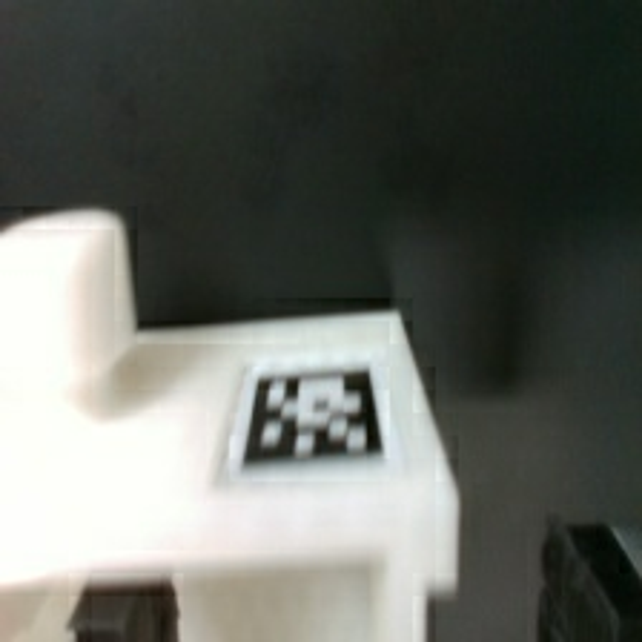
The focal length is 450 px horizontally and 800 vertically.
Along the camera's viewing axis, the surface at column 116, row 477 is 0.062 m out.
Along the camera's viewing axis, the surface at column 184, row 465 is 0.063 m out.
Along the camera's viewing axis, the surface at column 199, row 597 is 0.109 m out.
Along the camera's viewing axis, the surface at column 586, row 124 is 0.092 m out.
Along the camera's viewing axis, the surface at column 213, row 96 is 0.090 m out.
Along the camera's viewing axis, the surface at column 78, row 310 is 0.066 m out.
